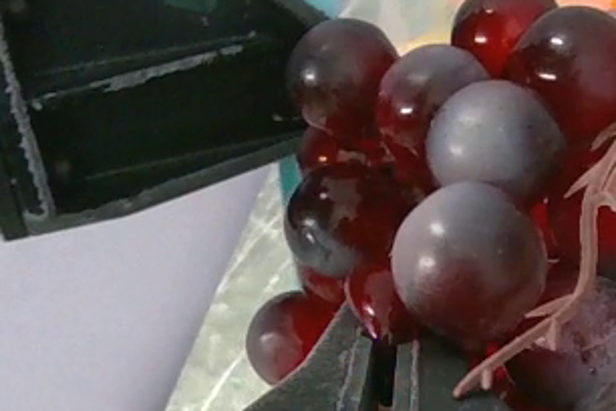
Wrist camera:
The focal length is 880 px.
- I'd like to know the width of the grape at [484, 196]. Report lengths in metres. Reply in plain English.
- About 0.02 meters.
